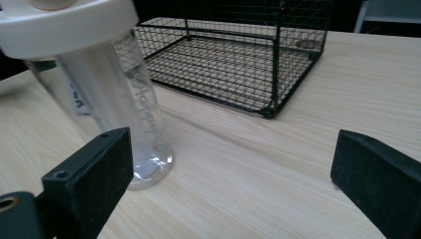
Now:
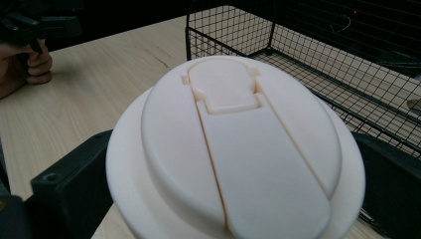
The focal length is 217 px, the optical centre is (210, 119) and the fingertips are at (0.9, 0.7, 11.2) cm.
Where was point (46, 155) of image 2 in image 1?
out of view
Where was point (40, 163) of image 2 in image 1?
out of view
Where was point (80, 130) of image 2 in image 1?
[27, 124]
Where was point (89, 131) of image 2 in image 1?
[36, 124]
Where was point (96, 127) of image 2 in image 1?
[42, 120]
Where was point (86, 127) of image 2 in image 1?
[33, 122]
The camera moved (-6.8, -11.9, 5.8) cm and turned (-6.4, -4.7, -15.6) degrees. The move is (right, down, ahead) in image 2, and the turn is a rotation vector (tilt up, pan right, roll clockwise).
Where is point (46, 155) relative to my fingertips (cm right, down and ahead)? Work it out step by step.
In image 1: out of view, so can't triangulate
Depth by eye ≈ 26.6 cm
Right of the camera ≈ -20.4 cm
Down from the camera ≈ 4.5 cm
From the fingertips = (right, down, depth) − fingertips = (-20.4, 4.5, 26.6) − (0.9, 0.7, 11.2) = (-21.3, 3.8, 15.4) cm
Is that point where the fingertips would close? no
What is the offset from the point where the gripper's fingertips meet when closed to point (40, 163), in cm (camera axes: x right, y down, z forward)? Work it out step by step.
In image 1: out of view, so can't triangulate
Depth by eye ≈ 25.7 cm
Right of the camera ≈ -20.4 cm
Down from the camera ≈ 5.3 cm
From the fingertips = (right, down, depth) − fingertips = (-20.4, 5.3, 25.7) − (0.9, 0.7, 11.2) = (-21.3, 4.6, 14.5) cm
Is that point where the fingertips would close? no
